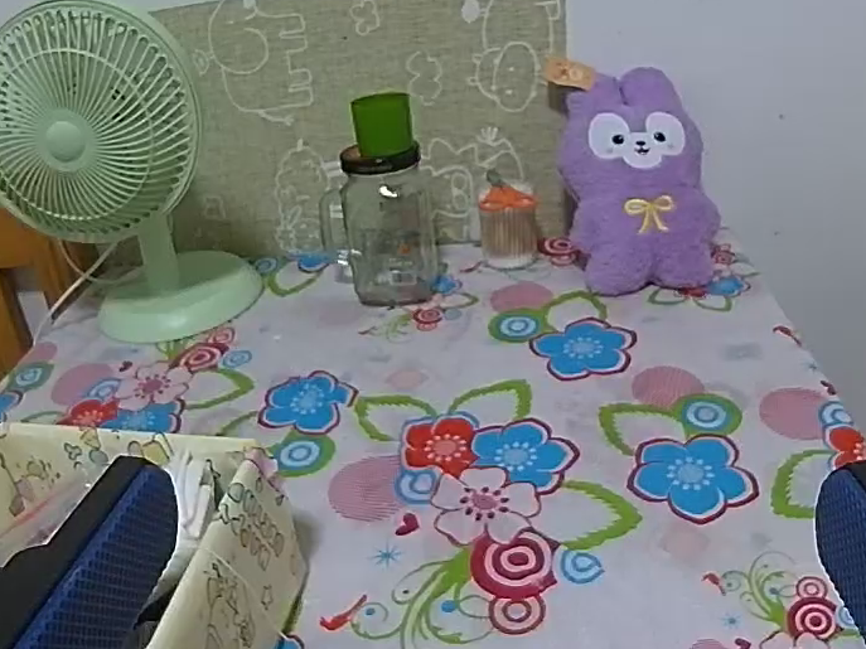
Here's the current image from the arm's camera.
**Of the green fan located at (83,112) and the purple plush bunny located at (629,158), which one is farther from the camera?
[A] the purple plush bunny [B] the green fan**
[A]

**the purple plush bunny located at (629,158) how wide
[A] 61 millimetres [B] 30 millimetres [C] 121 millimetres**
[C]

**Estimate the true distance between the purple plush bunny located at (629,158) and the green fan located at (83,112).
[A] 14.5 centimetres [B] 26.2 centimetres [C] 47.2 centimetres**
[C]

